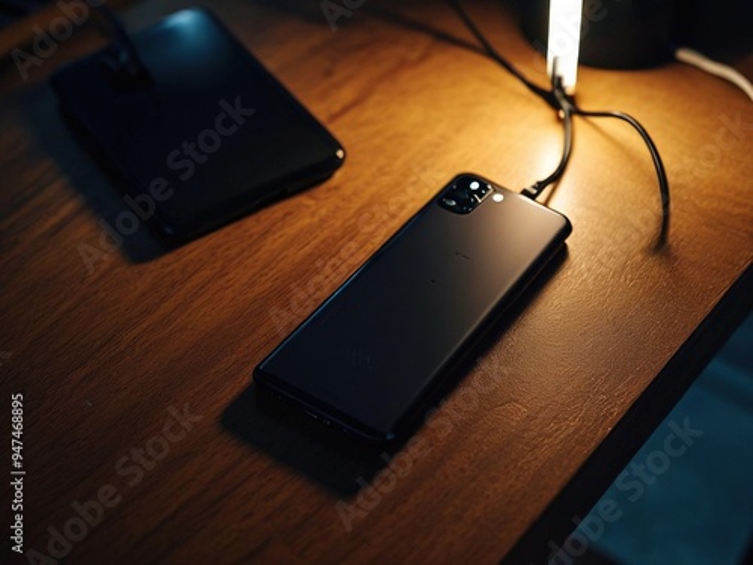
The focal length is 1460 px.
### Set the gripper width for the black tablet at (193, 125): how wide is it? Measure in inches. Number only.
5.4

### Say the depth of the black smartphone at (414, 309). Measure in inches. Number only.
24.2

### How far back from the lens is the phone camera module at (464, 195)? Measure in inches. Number only.
25.9

